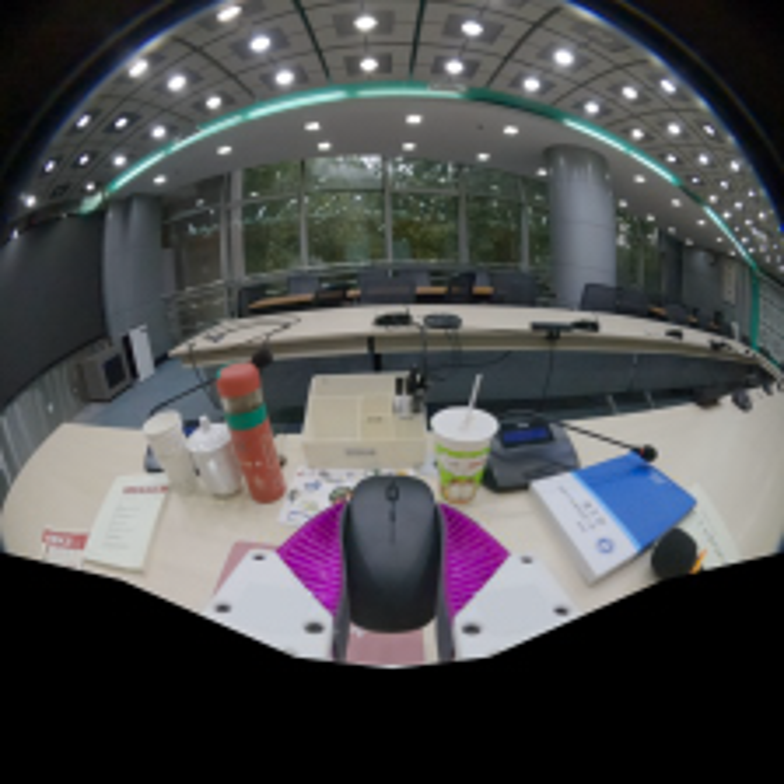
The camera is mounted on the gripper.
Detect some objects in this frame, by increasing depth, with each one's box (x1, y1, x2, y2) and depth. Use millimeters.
1. blue and white book: [532, 452, 696, 584]; 344 mm
2. red thermos bottle: [217, 364, 287, 504]; 381 mm
3. paper cup with straw: [430, 378, 497, 504]; 385 mm
4. black conference microphone: [553, 420, 658, 462]; 416 mm
5. black conference microphone: [252, 343, 273, 371]; 487 mm
6. beige desk organizer: [301, 374, 427, 469]; 562 mm
7. black office chair: [360, 270, 416, 304]; 2484 mm
8. black office chair: [312, 284, 350, 308]; 2543 mm
9. black office chair: [444, 273, 476, 304]; 2679 mm
10. black office chair: [578, 284, 616, 312]; 2855 mm
11. black office chair: [490, 273, 539, 304]; 2865 mm
12. black office chair: [616, 287, 648, 318]; 3224 mm
13. black office chair: [234, 284, 270, 318]; 4008 mm
14. black office chair: [287, 273, 318, 294]; 4014 mm

